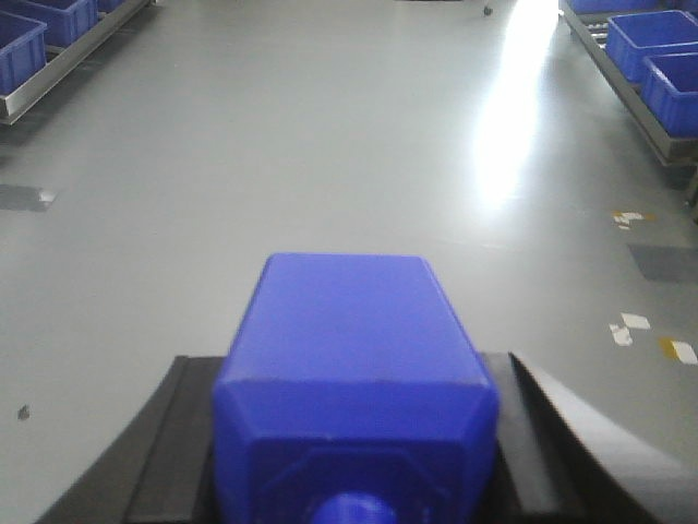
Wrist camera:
the surface at 688,346 distance to camera	144 centimeters
the surface at 281,102 distance from the surface at 89,355	147 centimeters
more distant of the surface at 331,325 / the surface at 163,91	the surface at 163,91
the surface at 89,355 z distance from camera	140 centimeters
the surface at 184,67 depth (from camera)	274 centimeters
distance from camera to the surface at 281,102	247 centimeters
depth at the surface at 492,86	267 centimeters
